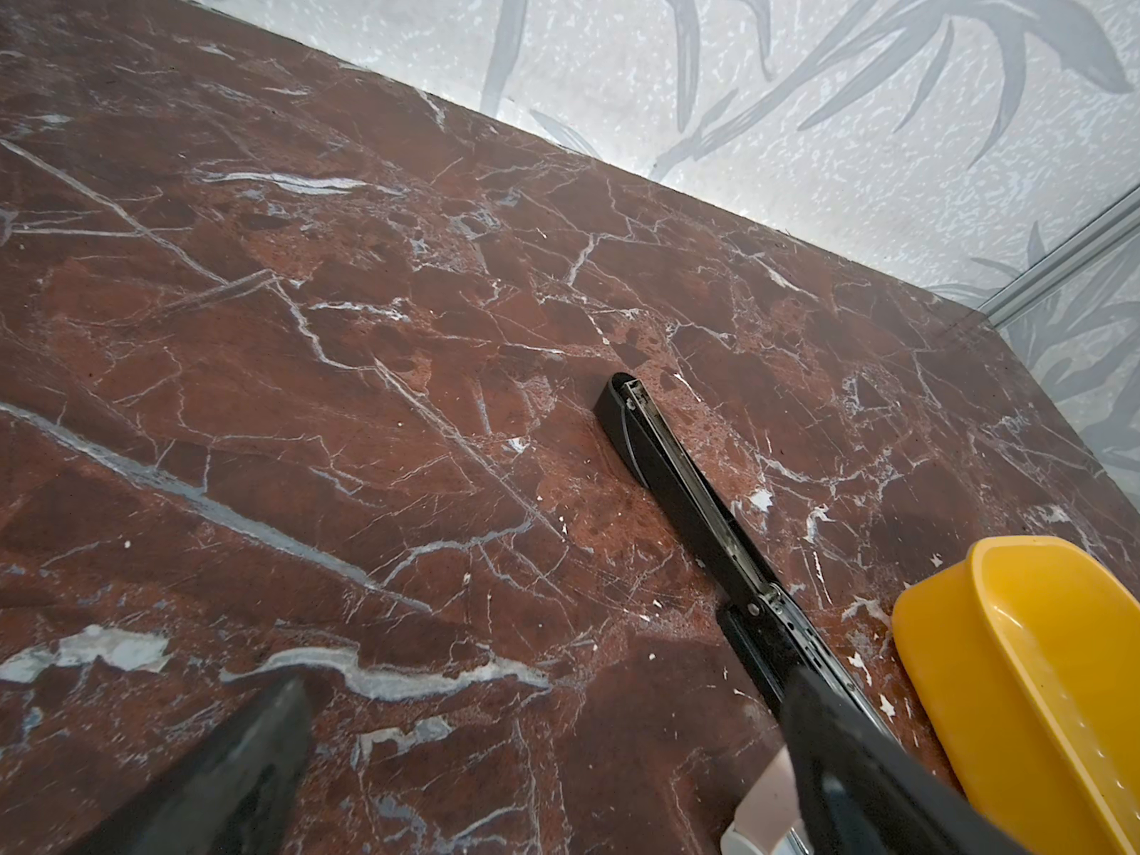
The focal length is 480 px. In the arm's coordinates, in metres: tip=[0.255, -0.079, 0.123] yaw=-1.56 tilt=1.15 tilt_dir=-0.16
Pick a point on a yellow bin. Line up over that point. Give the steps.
Yellow bin: at (1075, 717)
Where the gripper would land: (425, 761)
Error right in the image ≈ 0.427 m
Error up in the image ≈ 0.029 m
Image right, in the arm's axes = (cos(yaw), sin(yaw)) = (cos(-1.56), sin(-1.56)) = (0.011, -1.000)
Image up, in the arm's axes = (-sin(yaw), cos(yaw)) = (1.000, 0.011)
Move = error right * image right + error up * image up = 0.427 * (0.011, -1.000) + 0.029 * (1.000, 0.011) = (0.034, -0.427) m
Goal = tip + move = (0.255, -0.079) + (0.034, -0.427) = (0.289, -0.506) m
Distance to move = sqrt(0.034^2 + (-0.427)^2) = 0.428 m
Already lined up (within 0.02 m)? 0.428 >= 0.02, so no
